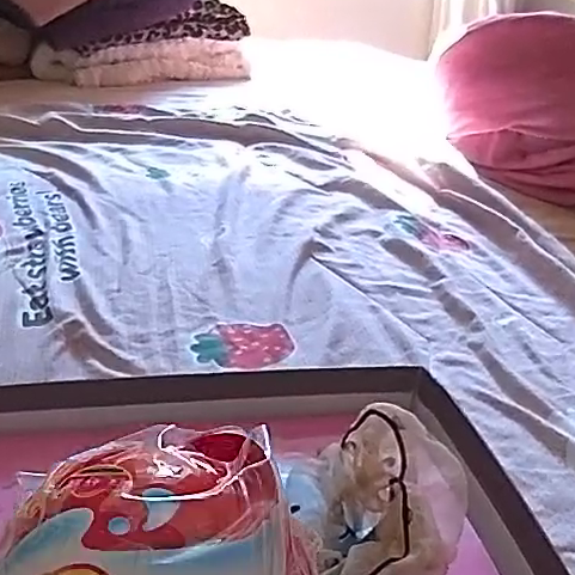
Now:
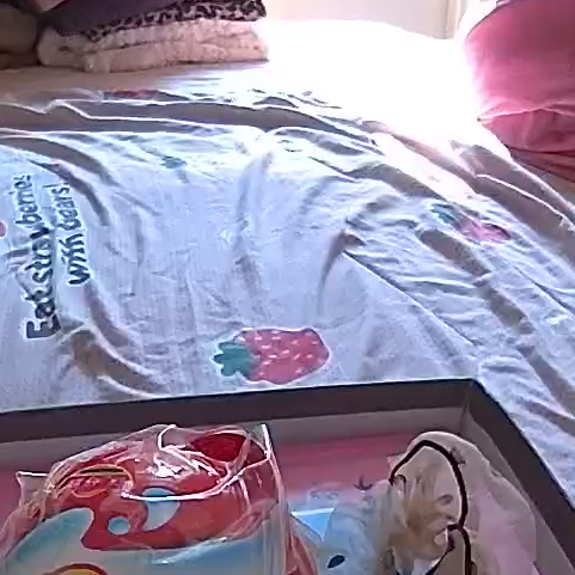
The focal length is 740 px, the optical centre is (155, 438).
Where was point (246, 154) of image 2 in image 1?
[226, 167]
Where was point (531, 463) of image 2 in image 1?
[473, 442]
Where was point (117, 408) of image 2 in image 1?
[104, 384]
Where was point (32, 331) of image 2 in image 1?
[28, 320]
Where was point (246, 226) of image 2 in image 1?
[223, 232]
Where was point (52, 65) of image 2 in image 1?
[44, 78]
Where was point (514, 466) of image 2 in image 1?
[457, 443]
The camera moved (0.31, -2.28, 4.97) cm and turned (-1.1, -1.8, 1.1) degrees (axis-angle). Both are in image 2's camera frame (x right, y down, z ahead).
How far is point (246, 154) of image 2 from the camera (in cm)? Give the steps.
Match in image 1: (226, 167)
Lens distortion: too large to triangulate
Depth by eye ≈ 67.8 cm
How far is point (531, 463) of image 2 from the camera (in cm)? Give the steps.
Match in image 1: (473, 442)
Lens distortion: too large to triangulate
Depth by eye ≈ 32.5 cm
